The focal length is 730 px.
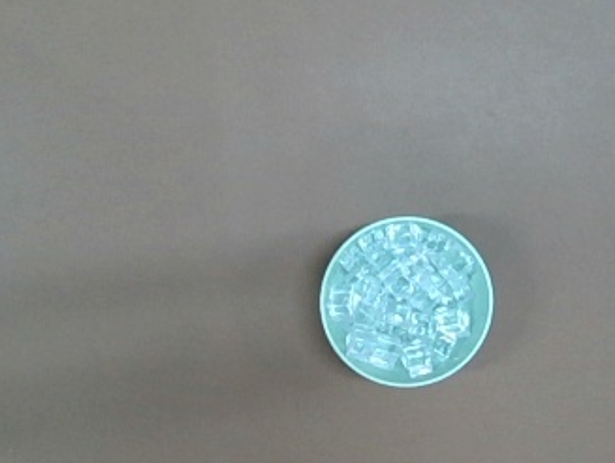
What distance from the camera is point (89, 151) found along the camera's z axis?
0.625 m

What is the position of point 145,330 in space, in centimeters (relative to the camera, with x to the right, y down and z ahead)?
(-13.6, 8.4, 63.5)

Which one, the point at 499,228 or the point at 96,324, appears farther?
the point at 96,324

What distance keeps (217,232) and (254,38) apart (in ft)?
0.531

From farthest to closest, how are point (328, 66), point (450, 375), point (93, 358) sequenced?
point (93, 358) → point (328, 66) → point (450, 375)

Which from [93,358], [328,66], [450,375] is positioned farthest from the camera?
[93,358]

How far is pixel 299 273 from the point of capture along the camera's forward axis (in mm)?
619

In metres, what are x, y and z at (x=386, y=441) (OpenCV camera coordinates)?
(0.069, 0.183, 0.626)

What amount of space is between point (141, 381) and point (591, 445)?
15.54 inches

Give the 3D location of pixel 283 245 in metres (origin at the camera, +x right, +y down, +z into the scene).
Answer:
(-0.019, 0.012, 0.618)

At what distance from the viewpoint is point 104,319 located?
638mm

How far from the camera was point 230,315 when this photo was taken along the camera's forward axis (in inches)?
24.70

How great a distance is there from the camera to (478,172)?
0.597 m

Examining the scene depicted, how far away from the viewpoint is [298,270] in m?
0.618

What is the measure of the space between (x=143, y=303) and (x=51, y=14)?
0.810ft

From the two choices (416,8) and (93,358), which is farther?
(93,358)

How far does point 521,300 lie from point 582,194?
102 millimetres

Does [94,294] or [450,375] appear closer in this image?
[450,375]

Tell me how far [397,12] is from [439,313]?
0.247m

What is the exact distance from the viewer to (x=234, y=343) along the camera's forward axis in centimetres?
63.0

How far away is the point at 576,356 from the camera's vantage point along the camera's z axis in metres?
0.604

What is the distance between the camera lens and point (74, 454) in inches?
25.66

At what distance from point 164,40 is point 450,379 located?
1.210 feet
